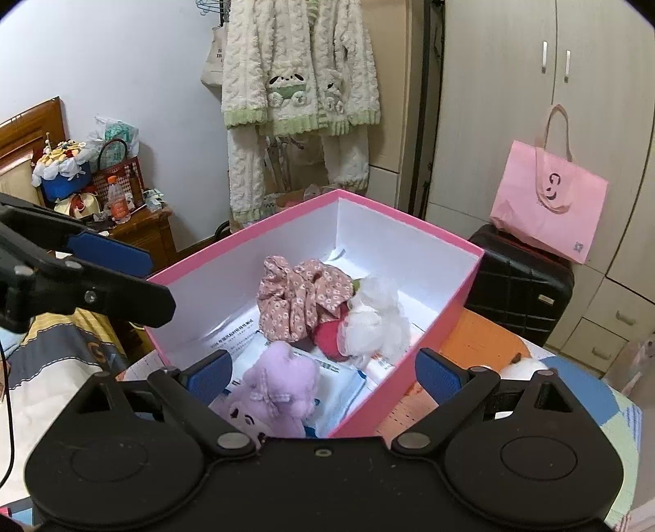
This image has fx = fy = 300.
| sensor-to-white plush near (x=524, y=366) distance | 22.3 centimeters |
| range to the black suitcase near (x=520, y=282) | 71.3 centimeters |
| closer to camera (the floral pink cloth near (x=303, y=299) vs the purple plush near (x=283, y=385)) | the purple plush |
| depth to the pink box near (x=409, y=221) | 33.8 centimeters |
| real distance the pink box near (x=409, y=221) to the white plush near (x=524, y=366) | 20.3 centimeters |
